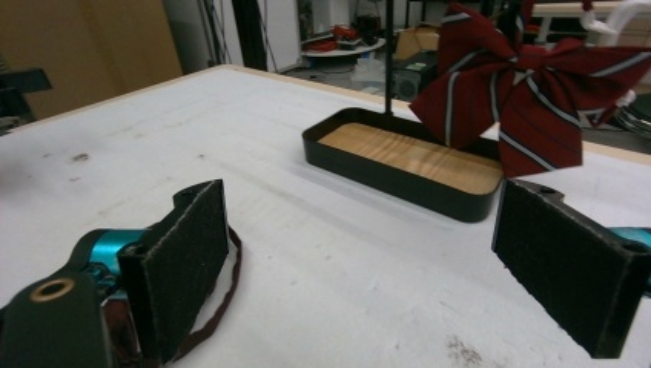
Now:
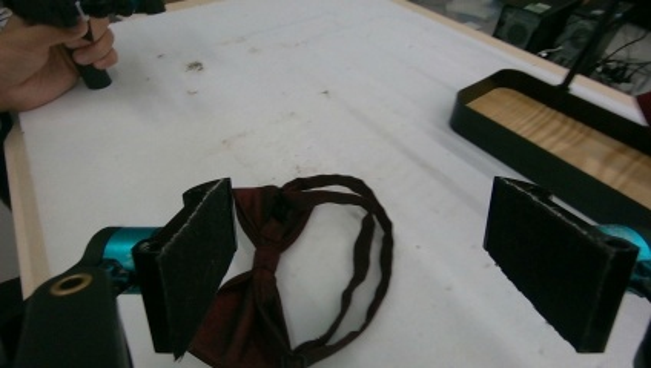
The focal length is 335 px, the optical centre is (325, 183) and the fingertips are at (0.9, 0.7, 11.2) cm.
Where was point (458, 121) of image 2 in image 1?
[310, 155]
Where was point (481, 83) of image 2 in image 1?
[325, 122]
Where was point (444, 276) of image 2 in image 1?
[290, 275]
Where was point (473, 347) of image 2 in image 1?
[310, 323]
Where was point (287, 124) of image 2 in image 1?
[163, 187]
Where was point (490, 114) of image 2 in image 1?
[336, 144]
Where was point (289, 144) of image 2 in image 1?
[163, 203]
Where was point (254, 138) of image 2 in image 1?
[130, 205]
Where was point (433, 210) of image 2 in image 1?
[285, 226]
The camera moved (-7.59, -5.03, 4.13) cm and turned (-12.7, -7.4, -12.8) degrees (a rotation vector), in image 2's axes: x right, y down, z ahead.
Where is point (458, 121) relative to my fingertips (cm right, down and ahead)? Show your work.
Match in image 1: (310, 155)
Lens distortion: small
With the camera's turn undone = (310, 155) rotated by (12.7, 7.4, 12.8) degrees = (369, 80)
Shift in x = 369 - 458 = -89 px
Pixels from centre = 369 - 325 = 44 px
Depth = (focal length * move right - pixels from centre * move ahead) / shift = (335 * (-7.59) - 44 * 4.13) / (-89) = (-2542.65 - 181.72) / (-89) = -2724.37 / (-89) = 30.6 cm
Right of the camera = (x - centre x) * depth / focal length = (458 - 325) * 30.6 / 335 = 12.1 cm
Down from the camera = (y - centre y) * depth / focal length = (121 - 183) * 30.6 / 335 = -5.7 cm
From the fingertips = (right, down, depth) - fingertips = (12.1, -5.7, 30.6) - (0.9, 0.7, 11.2) = (11.2, -6.4, 19.4) cm
Between the fingers? no
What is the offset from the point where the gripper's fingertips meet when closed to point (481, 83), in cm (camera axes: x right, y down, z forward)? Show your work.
Match in image 1: (325, 122)
Lens distortion: small
With the camera's turn undone = (325, 122) rotated by (12.7, 7.4, 12.8) degrees = (393, 47)
Shift in x = 393 - 481 = -88 px
Pixels from centre = 393 - 325 = 68 px
Depth = (focal length * move right - pixels from centre * move ahead) / shift = (335 * (-7.59) - 68 * 4.13) / (-88) = (-2542.65 - 280.84) / (-88) = -2823.49 / (-88) = 32.1 cm
Right of the camera = (x - centre x) * depth / focal length = (481 - 325) * 32.1 / 335 = 14.9 cm
Down from the camera = (y - centre y) * depth / focal length = (83 - 183) * 32.1 / 335 = -9.6 cm
From the fingertips = (right, down, depth) - fingertips = (14.9, -9.6, 32.1) - (0.9, 0.7, 11.2) = (14.0, -10.3, 20.9) cm
Between the fingers? no
